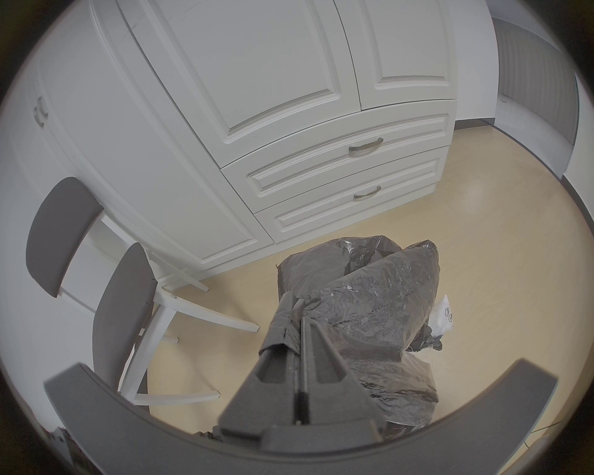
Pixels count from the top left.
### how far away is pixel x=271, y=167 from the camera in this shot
Roughly 40.8 cm.

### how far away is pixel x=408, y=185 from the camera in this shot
Roughly 54.6 cm.

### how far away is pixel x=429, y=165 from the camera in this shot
Roughly 48.5 cm.

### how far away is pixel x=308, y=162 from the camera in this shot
Roughly 41.6 cm.

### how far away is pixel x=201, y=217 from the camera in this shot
Roughly 47.9 cm.

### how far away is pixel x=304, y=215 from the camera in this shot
Roughly 57.5 cm.

